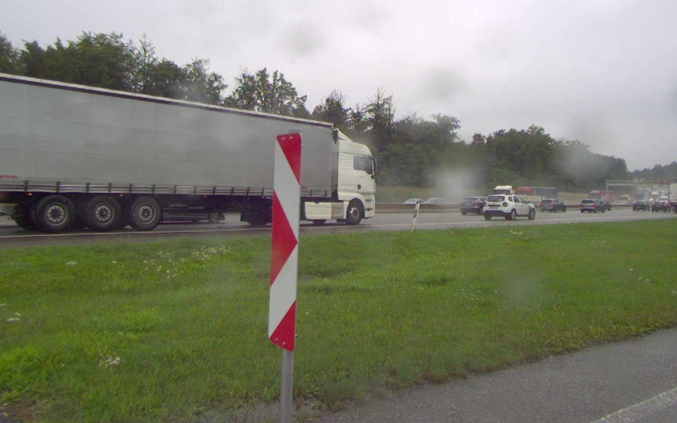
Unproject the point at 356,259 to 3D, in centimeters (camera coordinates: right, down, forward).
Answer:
(37, 103, 1174)

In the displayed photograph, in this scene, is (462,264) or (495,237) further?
(495,237)

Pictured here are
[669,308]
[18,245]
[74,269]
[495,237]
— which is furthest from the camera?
[495,237]

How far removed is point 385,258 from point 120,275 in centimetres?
604

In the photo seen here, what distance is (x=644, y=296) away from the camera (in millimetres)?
7237

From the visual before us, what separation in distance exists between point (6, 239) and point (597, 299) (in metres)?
10.8

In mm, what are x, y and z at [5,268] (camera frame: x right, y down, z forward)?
(-5214, 864, 7891)

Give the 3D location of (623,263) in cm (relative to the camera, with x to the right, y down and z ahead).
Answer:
(503, 88, 969)

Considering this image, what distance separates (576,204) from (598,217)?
3934cm

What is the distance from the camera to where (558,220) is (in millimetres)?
26351

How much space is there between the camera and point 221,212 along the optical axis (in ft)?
57.7

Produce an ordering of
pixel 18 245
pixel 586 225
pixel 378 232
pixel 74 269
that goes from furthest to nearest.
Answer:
1. pixel 586 225
2. pixel 378 232
3. pixel 18 245
4. pixel 74 269

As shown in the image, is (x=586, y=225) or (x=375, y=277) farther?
(x=586, y=225)

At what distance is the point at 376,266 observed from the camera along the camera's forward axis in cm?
1057

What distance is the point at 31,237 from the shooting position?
1103 centimetres

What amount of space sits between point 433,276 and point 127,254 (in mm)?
5715

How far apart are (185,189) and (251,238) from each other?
5.19 meters

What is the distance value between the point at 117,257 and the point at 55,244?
1358 millimetres

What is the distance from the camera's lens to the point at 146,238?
11.3 m

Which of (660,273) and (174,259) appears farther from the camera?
(174,259)

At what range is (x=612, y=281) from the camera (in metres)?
8.16

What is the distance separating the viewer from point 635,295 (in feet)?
23.7

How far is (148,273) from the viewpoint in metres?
8.80
